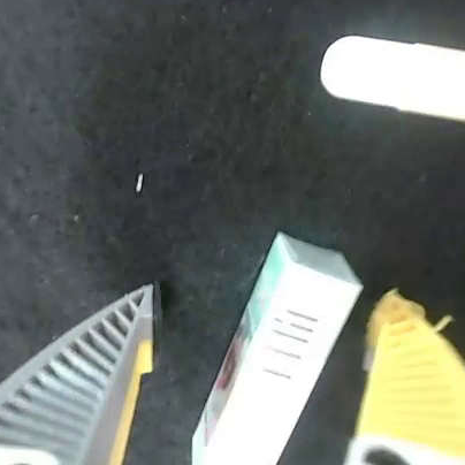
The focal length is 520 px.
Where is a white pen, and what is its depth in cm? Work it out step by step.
Pixel: (451, 85)
Endpoints: (440, 116), (452, 48)
Apparent size = √((452 − 440)² + (116 − 48)²) = 69 px
True size ≈ 1.4 cm
Distance = focal length × true size / apparent size = 520 × 1.4 / 69 = 10.6 cm
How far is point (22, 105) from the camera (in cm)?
11.4
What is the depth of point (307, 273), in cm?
10.8
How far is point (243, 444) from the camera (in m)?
0.123
